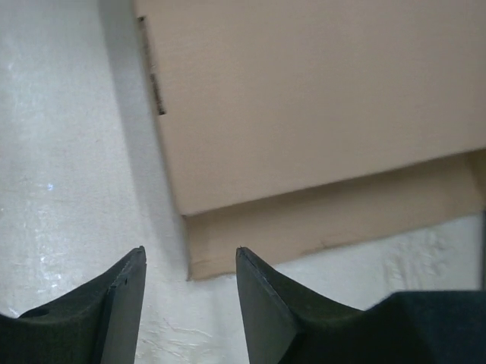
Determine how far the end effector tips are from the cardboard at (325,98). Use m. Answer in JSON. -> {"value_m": 0.128}
